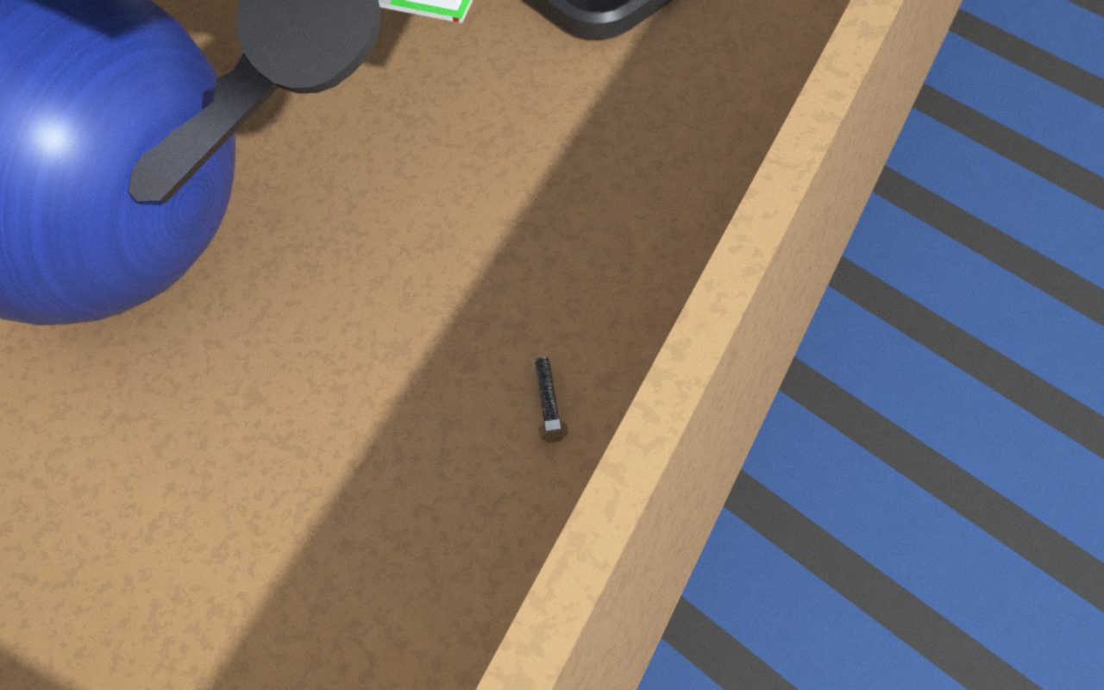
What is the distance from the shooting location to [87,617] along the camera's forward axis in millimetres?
199

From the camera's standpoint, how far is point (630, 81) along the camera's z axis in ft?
0.857

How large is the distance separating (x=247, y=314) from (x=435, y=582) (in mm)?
71

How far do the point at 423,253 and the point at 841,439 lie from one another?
0.092 m

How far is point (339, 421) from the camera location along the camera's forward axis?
217mm

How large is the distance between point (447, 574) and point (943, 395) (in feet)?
0.326

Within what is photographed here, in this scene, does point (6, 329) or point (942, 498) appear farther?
point (6, 329)

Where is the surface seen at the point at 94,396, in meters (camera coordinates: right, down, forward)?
(-0.089, 0.010, 0.223)

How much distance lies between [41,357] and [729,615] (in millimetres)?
143

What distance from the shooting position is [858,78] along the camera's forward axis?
160mm

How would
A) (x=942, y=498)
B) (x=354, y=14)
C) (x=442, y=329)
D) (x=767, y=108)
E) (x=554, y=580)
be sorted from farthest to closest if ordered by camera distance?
(x=767, y=108) → (x=442, y=329) → (x=942, y=498) → (x=354, y=14) → (x=554, y=580)

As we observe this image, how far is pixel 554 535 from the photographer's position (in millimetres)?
203

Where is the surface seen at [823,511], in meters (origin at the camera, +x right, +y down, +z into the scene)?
(0.049, 0.030, 0.206)

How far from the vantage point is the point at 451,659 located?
0.192 meters

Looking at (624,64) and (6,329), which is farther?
(624,64)

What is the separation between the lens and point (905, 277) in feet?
0.763

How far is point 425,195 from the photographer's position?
0.246 meters

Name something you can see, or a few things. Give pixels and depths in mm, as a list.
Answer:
- bolt (548,404): 213 mm
